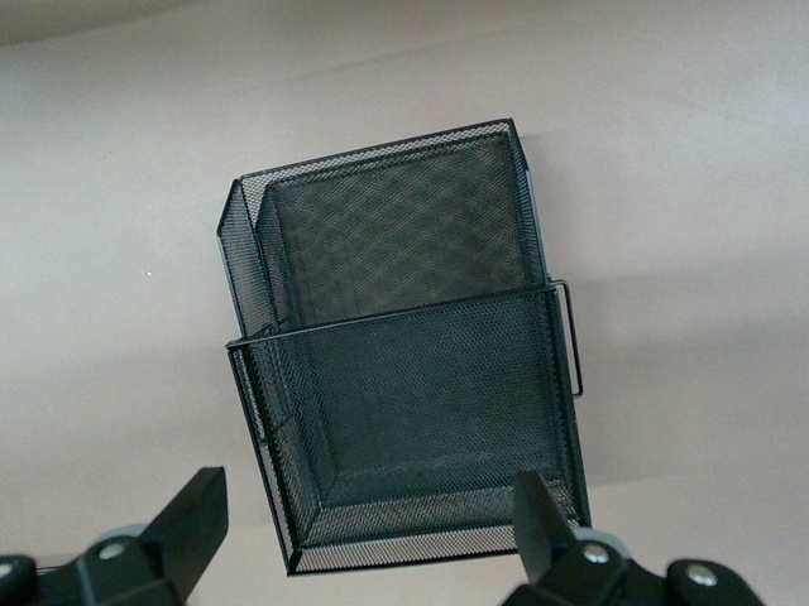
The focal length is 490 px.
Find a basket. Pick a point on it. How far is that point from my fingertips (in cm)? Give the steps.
Where the fingertips would meet: at (375, 482), depth: about 16.4 cm
Basket: at (365, 530), depth: about 42.5 cm
Forward = object depth - fingertip depth = 42.5 - 16.4 = 26.1 cm
Right of the fingertips: about -2.6 cm
Down from the fingertips: about 13.8 cm
Distance = sqrt(forward^2 + right^2 + down^2) = sqrt(26.1^2 + (-2.6)^2 + 13.8^2) = 29.6 cm
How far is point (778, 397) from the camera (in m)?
0.483
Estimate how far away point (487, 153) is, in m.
0.472
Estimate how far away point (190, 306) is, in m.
0.530
